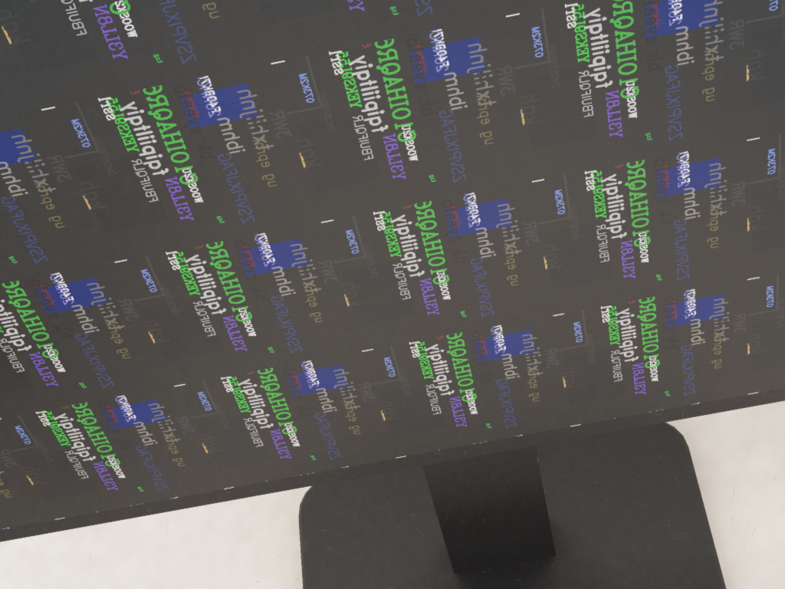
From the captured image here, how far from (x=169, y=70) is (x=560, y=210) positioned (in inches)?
6.50

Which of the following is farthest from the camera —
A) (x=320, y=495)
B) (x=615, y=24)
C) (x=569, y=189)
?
(x=320, y=495)

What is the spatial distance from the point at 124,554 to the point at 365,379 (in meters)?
0.28

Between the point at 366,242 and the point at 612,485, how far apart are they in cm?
29.5

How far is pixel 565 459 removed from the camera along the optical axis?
0.86 m

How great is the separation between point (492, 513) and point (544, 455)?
8.8cm

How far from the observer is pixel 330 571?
84.1 cm

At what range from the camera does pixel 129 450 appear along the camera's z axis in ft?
2.29

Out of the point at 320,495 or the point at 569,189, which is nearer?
the point at 569,189

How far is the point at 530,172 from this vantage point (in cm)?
58.9

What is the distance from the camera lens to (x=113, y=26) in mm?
518

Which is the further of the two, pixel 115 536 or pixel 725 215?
pixel 115 536

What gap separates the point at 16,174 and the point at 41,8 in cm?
7.7

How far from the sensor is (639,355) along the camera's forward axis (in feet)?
2.24

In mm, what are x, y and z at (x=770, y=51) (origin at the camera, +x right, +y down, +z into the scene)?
(135, -87, 554)

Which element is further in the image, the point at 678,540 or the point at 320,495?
the point at 320,495

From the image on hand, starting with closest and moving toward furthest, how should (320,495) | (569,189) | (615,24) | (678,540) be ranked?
(615,24)
(569,189)
(678,540)
(320,495)

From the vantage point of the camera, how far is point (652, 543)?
0.82m

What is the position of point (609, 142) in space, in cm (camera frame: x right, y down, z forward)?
(8.1, -5.7, 58.1)

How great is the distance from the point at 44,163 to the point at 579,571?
1.276ft

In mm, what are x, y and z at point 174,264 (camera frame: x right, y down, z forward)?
(-86, -12, 609)

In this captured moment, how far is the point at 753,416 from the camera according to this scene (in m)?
0.87

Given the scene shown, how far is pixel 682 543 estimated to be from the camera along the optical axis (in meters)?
0.81
